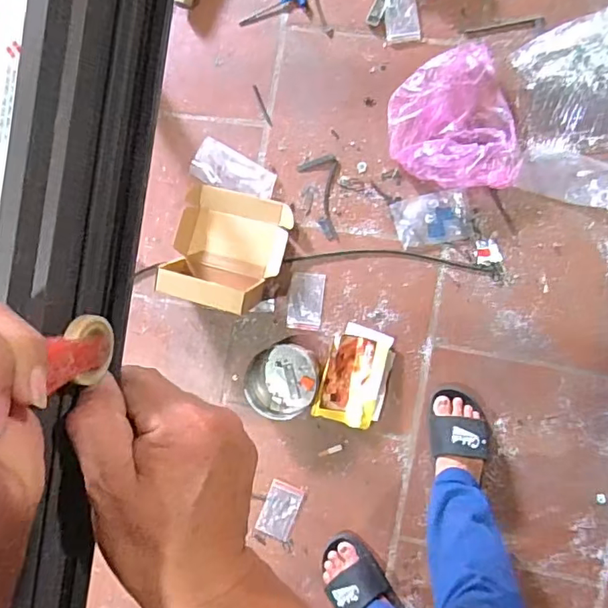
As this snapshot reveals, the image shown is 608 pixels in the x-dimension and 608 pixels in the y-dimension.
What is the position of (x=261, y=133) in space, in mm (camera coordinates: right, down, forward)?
(-91, -361, 1132)

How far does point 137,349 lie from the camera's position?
46.26 inches

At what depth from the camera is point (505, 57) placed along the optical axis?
1041mm

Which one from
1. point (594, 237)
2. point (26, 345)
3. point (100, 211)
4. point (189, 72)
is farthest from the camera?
point (189, 72)

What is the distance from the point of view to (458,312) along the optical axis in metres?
1.069

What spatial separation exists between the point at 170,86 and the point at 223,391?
66.1cm

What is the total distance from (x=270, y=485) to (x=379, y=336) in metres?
0.391

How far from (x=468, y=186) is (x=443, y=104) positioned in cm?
16.4

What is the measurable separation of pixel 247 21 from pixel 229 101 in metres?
0.171

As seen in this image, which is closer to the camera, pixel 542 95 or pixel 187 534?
pixel 187 534

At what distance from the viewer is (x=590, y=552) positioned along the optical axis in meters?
1.036

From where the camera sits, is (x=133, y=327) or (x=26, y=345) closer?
(x=26, y=345)

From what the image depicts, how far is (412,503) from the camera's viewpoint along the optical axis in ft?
3.589

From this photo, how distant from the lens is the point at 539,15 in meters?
1.031

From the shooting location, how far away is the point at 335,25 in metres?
1.099

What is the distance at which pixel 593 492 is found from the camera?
103.0 cm

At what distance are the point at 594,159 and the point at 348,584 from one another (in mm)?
953

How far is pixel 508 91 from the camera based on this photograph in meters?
1.040

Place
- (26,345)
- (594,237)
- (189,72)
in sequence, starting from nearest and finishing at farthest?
1. (26,345)
2. (594,237)
3. (189,72)

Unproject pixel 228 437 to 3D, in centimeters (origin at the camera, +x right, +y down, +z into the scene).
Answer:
(-3.7, 6.6, 26.5)

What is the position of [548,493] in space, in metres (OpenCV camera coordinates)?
(0.476, 0.370, 1.046)

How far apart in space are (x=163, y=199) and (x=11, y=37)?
968 millimetres
